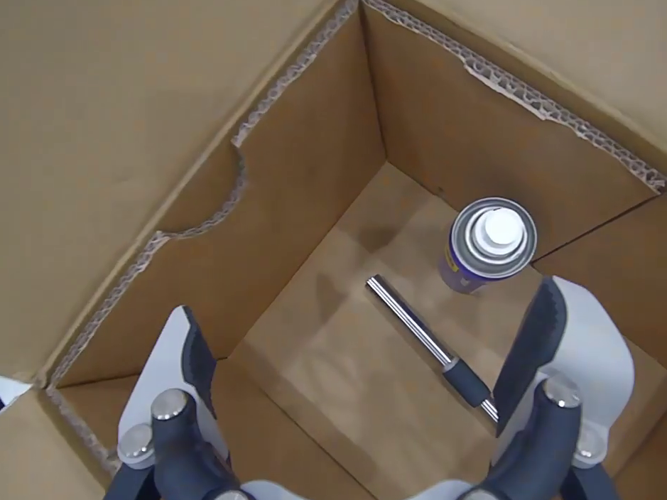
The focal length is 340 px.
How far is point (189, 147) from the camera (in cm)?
13.5
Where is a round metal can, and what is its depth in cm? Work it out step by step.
Location: (492, 240)
Edges: (469, 204), (500, 280)
Apparent size = sqrt((500 - 469)^2 + (280 - 204)^2) = 82 px
Physical size: about 4.3 cm
Depth = focal length * physical size / apparent size = 340 * 4.3 / 82 = 17.8 cm
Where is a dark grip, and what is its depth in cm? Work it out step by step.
Location: (464, 381)
Edges: (451, 366), (483, 401)
Apparent size = sqrt((483 - 451)^2 + (401 - 366)^2) = 47 px
Physical size: about 3.4 cm
Depth = focal length * physical size / apparent size = 340 * 3.4 / 47 = 24.6 cm
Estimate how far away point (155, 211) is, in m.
0.138
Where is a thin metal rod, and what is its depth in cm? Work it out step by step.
Location: (381, 290)
Edges: (370, 277), (450, 364)
Apparent size = sqrt((450 - 370)^2 + (364 - 277)^2) = 118 px
Physical size: about 9.0 cm
Depth = focal length * physical size / apparent size = 340 * 9.0 / 118 = 25.9 cm
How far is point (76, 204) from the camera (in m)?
0.122
